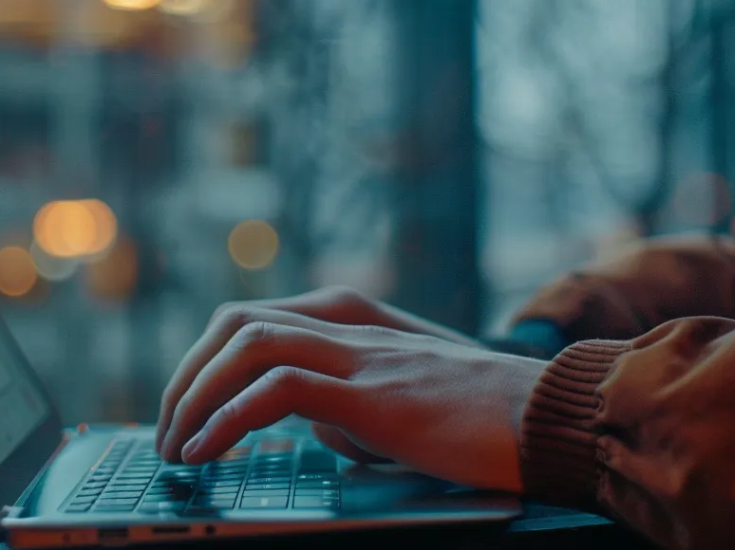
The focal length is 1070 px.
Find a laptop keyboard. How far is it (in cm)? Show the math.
Position in the image: (215, 479)
Endpoints: (79, 485), (334, 472)
Size in pixels = √((334 − 79)² + (485 − 472)²) = 255 px
True size ≈ 10.7 cm
Distance = focal length × true size ÷ size in pixels = 1070 × 10.7 ÷ 255 = 44.9 cm
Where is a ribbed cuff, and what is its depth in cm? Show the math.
Position in the image: (565, 425)
Endpoints: (548, 503), (588, 339)
Size in pixels = √((588 − 548)² + (503 − 339)²) = 169 px
True size ≈ 6.4 cm
Distance = focal length × true size ÷ size in pixels = 1070 × 6.4 ÷ 169 = 40.5 cm
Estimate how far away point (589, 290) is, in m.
0.644
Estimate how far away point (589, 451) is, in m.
0.397
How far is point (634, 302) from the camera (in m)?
0.648
